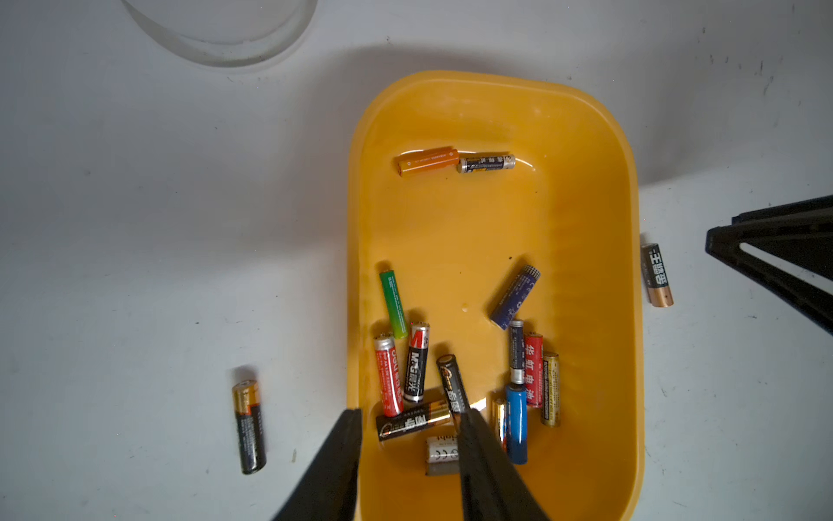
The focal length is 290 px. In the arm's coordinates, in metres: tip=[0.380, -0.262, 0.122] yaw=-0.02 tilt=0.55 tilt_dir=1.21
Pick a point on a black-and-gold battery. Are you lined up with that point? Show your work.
Black-and-gold battery: at (244, 391)
Spot straight below the gripper: (382, 346)
Error right in the picture ~ -0.084 m
Error up in the picture ~ -0.023 m
Picture right, in the arm's axes = (cos(yaw), sin(yaw)) = (cos(-0.02), sin(-0.02)) = (1.000, -0.020)
Picture up, in the arm's axes = (-sin(yaw), cos(yaw)) = (0.020, 1.000)
Move = error right * picture right + error up * picture up = -0.084 * (1.000, -0.020) + (-0.023) * (0.020, 1.000) = (-0.084, -0.021) m
Goal = tip + move = (0.380, -0.262) + (-0.084, -0.021) = (0.296, -0.283) m
Length of the move = sqrt((-0.084)**2 + (-0.021)**2) = 0.087 m
Lined up (within 0.02 m)? 0.087 >= 0.02, so no
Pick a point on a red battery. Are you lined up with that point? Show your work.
Red battery: at (533, 341)
Spot straight below the gripper: (382, 346)
Error right in the picture ~ 0.107 m
Error up in the picture ~ -0.001 m
Picture right, in the arm's axes = (cos(yaw), sin(yaw)) = (cos(-0.02), sin(-0.02)) = (1.000, -0.020)
Picture up, in the arm's axes = (-sin(yaw), cos(yaw)) = (0.020, 1.000)
Move = error right * picture right + error up * picture up = 0.107 * (1.000, -0.020) + (-0.001) * (0.020, 1.000) = (0.107, -0.003) m
Goal = tip + move = (0.380, -0.262) + (0.107, -0.003) = (0.487, -0.265) m
Length of the move = sqrt(0.107**2 + (-0.003)**2) = 0.107 m
Lined up (within 0.02 m)? 0.107 >= 0.02, so no
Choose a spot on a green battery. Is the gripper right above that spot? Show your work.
Green battery: at (388, 279)
Spot straight below the gripper: (382, 346)
Error right in the picture ~ 0.004 m
Error up in the picture ~ 0.040 m
Picture right, in the arm's axes = (cos(yaw), sin(yaw)) = (cos(-0.02), sin(-0.02)) = (1.000, -0.020)
Picture up, in the arm's axes = (-sin(yaw), cos(yaw)) = (0.020, 1.000)
Move = error right * picture right + error up * picture up = 0.004 * (1.000, -0.020) + 0.040 * (0.020, 1.000) = (0.005, 0.040) m
Goal = tip + move = (0.380, -0.262) + (0.005, 0.040) = (0.385, -0.222) m
Length of the move = sqrt(0.005**2 + 0.040**2) = 0.040 m
Lined up (within 0.02 m)? 0.040 >= 0.02, so no
